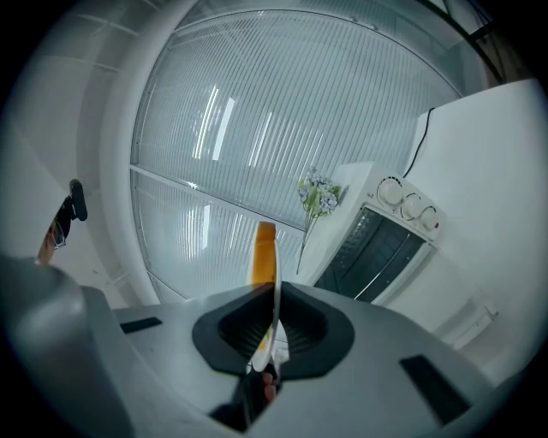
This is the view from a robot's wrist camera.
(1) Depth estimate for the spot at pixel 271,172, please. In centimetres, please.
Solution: Approx. 49.8 cm
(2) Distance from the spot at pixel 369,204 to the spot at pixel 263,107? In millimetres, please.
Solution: Approx. 512 mm
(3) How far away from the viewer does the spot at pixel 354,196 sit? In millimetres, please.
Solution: Approx. 208 mm
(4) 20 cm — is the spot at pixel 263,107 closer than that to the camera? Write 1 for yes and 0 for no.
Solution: 0
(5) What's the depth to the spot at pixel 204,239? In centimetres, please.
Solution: Approx. 67.9 cm
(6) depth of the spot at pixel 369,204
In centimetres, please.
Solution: Approx. 20.3 cm
